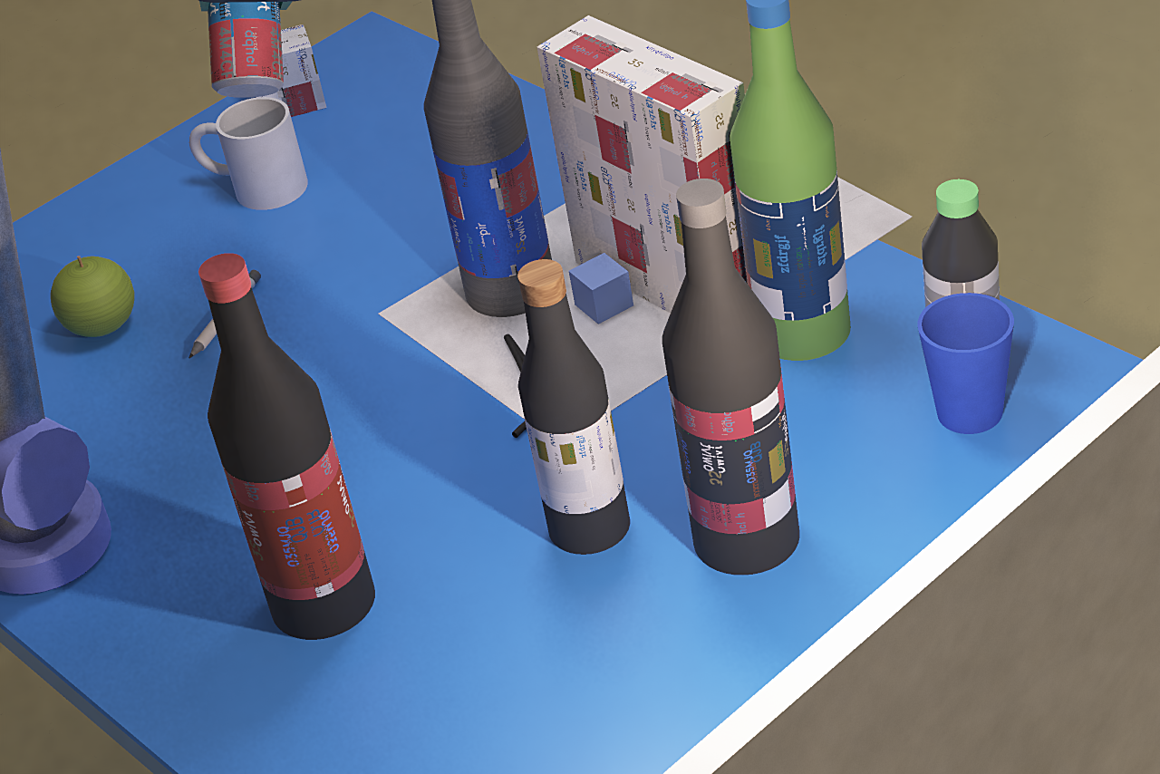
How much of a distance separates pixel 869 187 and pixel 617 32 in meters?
1.304

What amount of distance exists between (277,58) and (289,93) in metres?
0.445

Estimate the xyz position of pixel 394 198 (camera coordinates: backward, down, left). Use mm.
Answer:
(-2029, -166, 163)

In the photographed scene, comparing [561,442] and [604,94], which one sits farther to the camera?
[604,94]

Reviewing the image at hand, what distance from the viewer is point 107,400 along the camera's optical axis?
6.126 feet

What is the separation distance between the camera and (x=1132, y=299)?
9.130ft

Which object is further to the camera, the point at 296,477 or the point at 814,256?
the point at 814,256

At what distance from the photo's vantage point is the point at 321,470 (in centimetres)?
154.1

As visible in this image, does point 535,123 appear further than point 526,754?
Yes

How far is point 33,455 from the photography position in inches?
64.55

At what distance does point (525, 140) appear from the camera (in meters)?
1.796

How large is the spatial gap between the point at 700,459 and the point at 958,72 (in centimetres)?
179.2

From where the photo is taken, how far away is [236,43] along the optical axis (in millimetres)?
1685

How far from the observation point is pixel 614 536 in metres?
1.647

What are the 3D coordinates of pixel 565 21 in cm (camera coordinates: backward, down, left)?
(-347.5, -55.1, 2.3)

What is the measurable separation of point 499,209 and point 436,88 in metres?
0.111

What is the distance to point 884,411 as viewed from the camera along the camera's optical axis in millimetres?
1720
